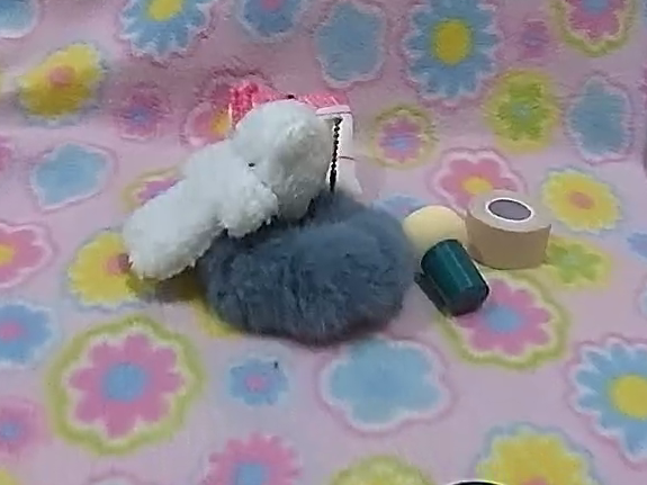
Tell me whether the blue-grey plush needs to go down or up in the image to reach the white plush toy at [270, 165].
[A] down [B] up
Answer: B
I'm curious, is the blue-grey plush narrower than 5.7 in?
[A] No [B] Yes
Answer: B
